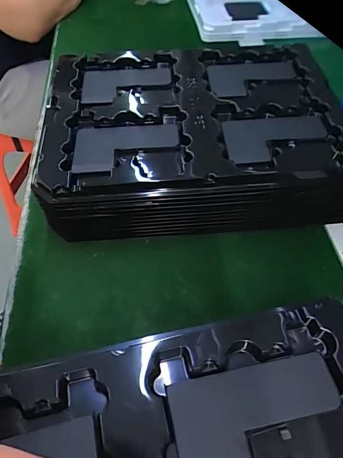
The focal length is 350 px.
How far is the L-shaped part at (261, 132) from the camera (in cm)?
32.2
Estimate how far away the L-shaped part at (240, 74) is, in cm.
38.1
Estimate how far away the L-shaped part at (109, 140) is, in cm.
31.9
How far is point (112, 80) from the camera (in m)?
0.375
